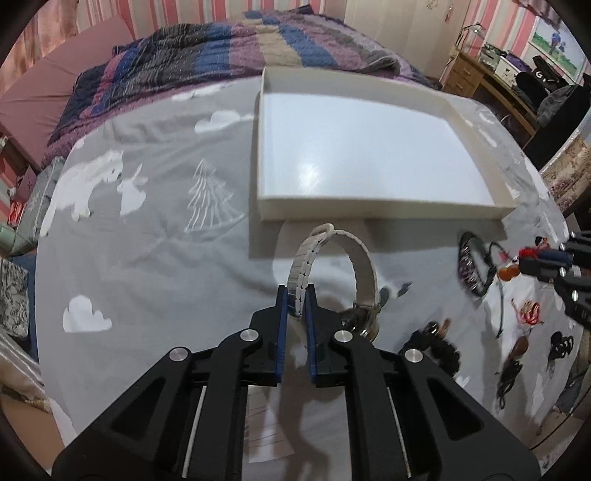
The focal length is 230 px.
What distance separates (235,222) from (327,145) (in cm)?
13.0

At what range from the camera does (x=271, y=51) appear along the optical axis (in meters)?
0.823

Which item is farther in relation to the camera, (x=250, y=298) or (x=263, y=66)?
(x=263, y=66)

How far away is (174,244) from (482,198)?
1.205ft

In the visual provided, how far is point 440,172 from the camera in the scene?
240mm

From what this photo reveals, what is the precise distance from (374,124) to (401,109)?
0.292ft

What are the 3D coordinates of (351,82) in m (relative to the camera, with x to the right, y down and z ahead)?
(0.084, -0.230, 0.279)

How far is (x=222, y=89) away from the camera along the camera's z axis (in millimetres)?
275

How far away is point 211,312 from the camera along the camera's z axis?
152 millimetres

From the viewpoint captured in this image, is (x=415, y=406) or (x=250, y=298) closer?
(x=415, y=406)

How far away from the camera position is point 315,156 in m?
0.225

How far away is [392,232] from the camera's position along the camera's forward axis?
195 millimetres

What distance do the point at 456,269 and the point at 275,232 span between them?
0.589 ft

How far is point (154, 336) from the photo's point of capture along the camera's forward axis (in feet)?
0.451

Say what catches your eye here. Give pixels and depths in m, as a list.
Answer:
- watch [360, 259]: 0.145 m
- striped quilt [222, 63]: 0.755 m
- shallow white tray [384, 213]: 0.190 m

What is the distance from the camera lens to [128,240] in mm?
168

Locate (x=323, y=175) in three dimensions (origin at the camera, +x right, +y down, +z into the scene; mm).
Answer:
(27, -58, 215)

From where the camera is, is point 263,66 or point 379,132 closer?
point 379,132
